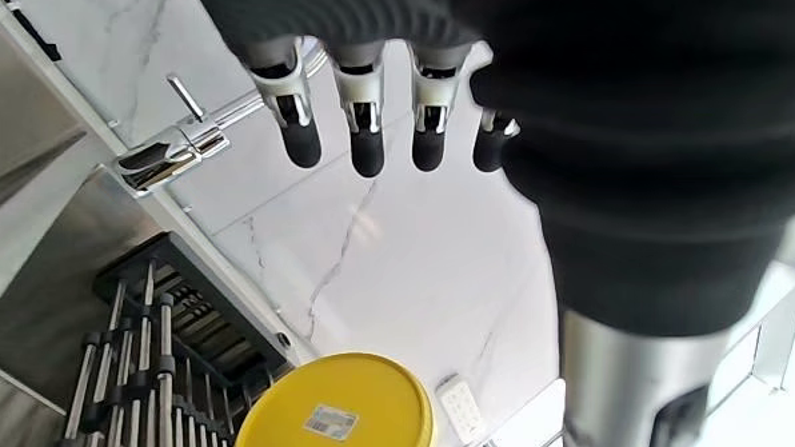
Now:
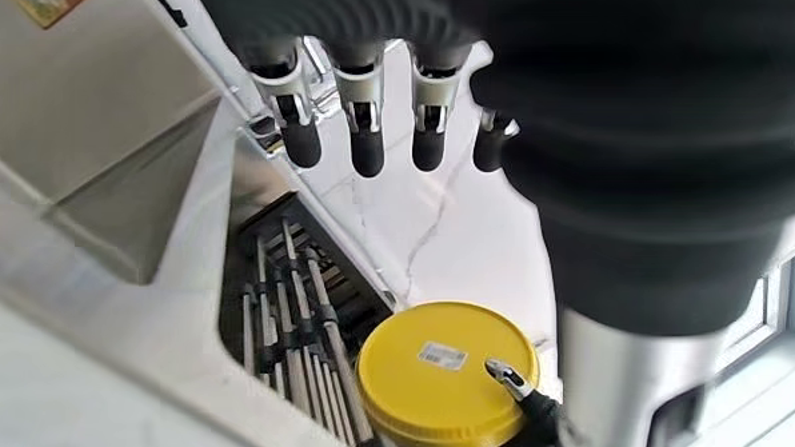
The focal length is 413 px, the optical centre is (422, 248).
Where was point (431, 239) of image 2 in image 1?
[335, 278]
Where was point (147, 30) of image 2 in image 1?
[4, 63]
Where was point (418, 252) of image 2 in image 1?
[321, 292]
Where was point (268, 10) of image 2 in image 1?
on the gripper
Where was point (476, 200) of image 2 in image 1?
[381, 240]
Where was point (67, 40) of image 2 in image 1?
out of view
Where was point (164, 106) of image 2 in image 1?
[19, 140]
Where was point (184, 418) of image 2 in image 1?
out of view
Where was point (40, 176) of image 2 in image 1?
out of view
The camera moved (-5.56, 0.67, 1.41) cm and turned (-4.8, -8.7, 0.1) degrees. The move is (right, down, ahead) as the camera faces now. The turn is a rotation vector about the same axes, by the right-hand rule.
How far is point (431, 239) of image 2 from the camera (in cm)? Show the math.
Same point in image 1: (335, 278)
Lens distortion: small
With the camera's turn undone = (335, 278) rotated by (4.8, 8.7, -0.1) degrees = (399, 243)
Disparity in x = 399 − 431 = -32 px
Pixels from centre = 399 − 422 = -23 px
Depth = (focal length × move right − pixels from centre × move ahead) ÷ disparity = (413 × (-5.56) − (-23) × 1.41) ÷ (-32) = (-2296.28 − (-32.43)) ÷ (-32) = -2263.85 ÷ (-32) = 70.7 cm
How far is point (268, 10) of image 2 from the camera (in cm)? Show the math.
Same point in image 1: it moves with the camera, so can't triangulate
Depth ≈ 7.3 cm
